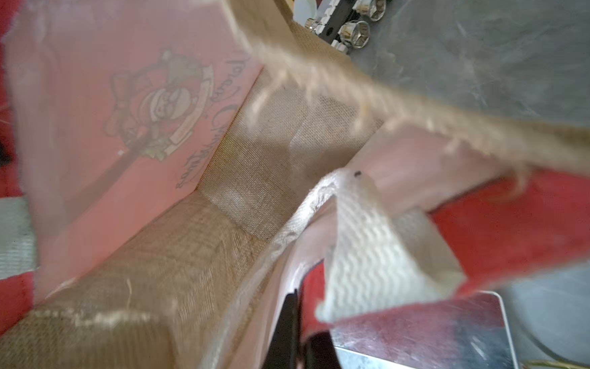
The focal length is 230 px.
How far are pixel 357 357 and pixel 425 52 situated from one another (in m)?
0.32

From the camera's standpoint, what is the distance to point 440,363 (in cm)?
19.2

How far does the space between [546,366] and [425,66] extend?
265 millimetres

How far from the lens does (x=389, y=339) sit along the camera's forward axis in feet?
0.72

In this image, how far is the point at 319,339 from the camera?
0.07 metres

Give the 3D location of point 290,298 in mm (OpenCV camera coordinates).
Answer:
(-2, 41, 89)

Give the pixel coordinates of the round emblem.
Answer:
(158, 112)

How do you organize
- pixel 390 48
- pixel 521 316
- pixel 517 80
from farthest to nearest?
1. pixel 390 48
2. pixel 517 80
3. pixel 521 316

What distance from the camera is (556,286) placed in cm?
16.6

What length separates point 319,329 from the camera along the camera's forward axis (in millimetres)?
68

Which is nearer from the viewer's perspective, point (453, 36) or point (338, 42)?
point (453, 36)

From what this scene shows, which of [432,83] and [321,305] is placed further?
[432,83]

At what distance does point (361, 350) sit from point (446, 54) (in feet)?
1.01

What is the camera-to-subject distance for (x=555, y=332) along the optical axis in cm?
16.3

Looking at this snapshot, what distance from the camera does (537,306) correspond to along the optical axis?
0.17 meters

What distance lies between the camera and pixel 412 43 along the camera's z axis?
0.896 ft

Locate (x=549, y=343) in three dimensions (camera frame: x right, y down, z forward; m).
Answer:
(0.181, 0.105, 0.163)

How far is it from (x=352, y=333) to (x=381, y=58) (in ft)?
1.03
